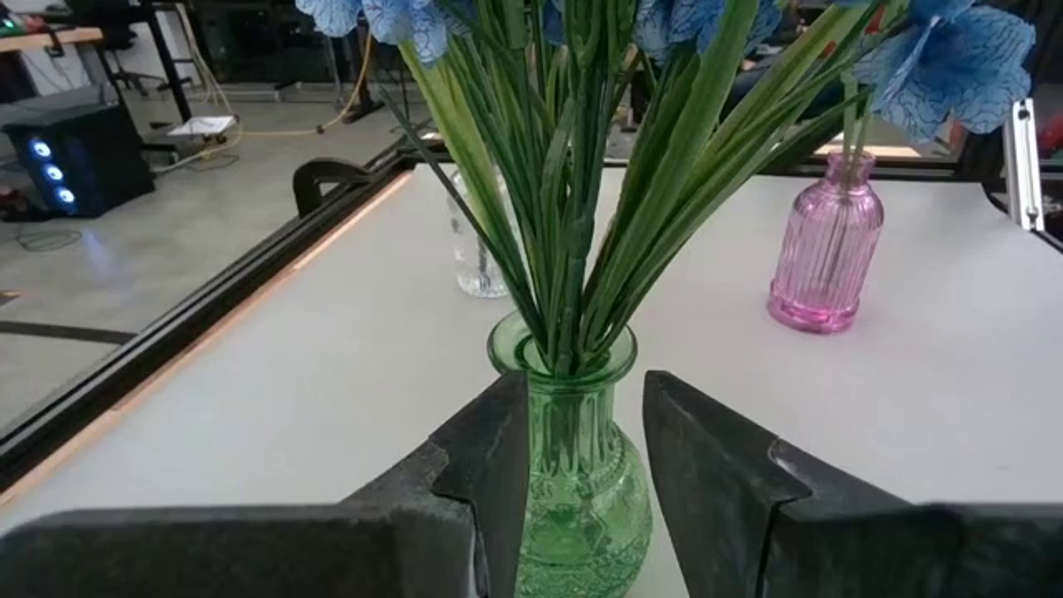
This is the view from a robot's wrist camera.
Question: The green vase at (588, 522) or the pink vase at (836, 216), which one's closer?
Answer: It looks like the green vase is nearer.

Question: The pink vase at (836, 216): how long?
Answer: I'd say 12.1 cm.

